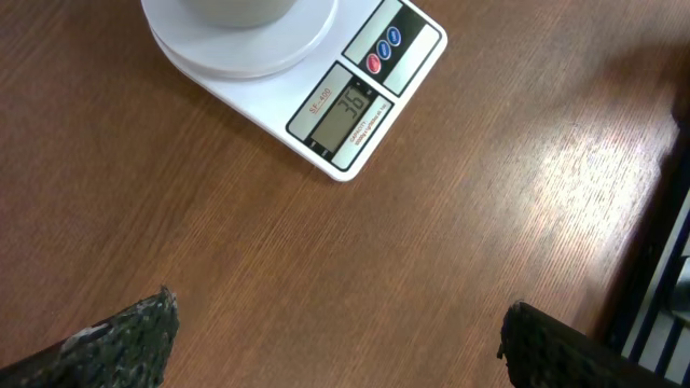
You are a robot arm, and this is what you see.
gripper tip distance to the display @ (348, 109)	19.5 centimeters
remaining fingertip advance to the scale @ (319, 73)	20.6 centimeters
up-down alignment to the scale @ (319, 73), tool frame	Up: 3.8 centimeters
